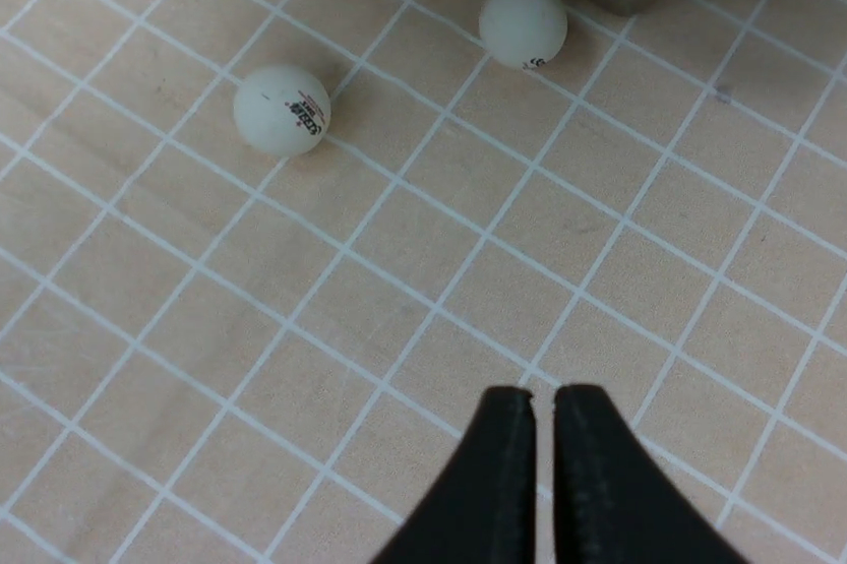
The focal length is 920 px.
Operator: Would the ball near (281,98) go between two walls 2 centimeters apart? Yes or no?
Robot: No
